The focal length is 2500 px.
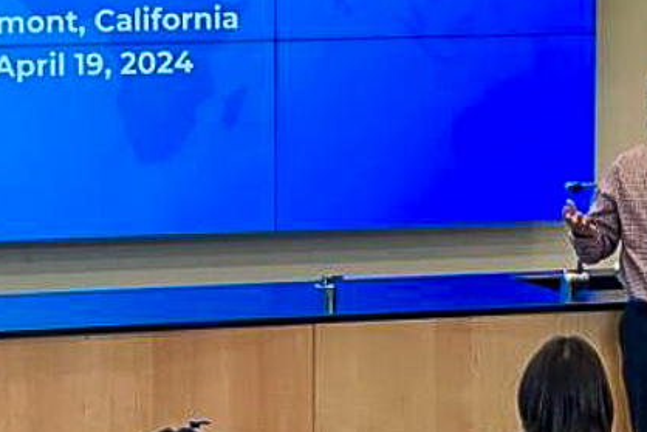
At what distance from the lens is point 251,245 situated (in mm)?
9992

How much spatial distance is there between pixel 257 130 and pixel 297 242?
52 centimetres

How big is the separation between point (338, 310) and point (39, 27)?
2.10 meters

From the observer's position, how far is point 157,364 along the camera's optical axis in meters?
7.92

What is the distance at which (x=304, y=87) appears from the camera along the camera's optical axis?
9.82 m

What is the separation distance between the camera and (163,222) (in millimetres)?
9751

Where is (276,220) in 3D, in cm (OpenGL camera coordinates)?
(-19, -2, -985)

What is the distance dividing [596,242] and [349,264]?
206 cm

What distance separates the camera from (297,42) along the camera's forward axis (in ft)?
32.2

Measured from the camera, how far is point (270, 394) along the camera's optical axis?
8.00 m

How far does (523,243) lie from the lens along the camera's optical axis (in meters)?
10.2

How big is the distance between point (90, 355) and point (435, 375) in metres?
1.14

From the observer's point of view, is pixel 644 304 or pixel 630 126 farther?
pixel 630 126

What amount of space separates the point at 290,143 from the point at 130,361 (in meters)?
2.12

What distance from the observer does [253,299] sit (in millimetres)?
8393

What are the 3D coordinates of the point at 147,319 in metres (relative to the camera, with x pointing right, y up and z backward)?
(-0.56, -0.33, -8.00)

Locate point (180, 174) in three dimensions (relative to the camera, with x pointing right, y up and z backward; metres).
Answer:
(-0.56, 0.16, -9.74)

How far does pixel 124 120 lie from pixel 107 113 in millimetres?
70

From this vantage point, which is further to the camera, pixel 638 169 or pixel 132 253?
pixel 132 253

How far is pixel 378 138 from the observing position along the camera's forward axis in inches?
390

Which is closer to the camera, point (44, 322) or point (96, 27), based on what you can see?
point (44, 322)
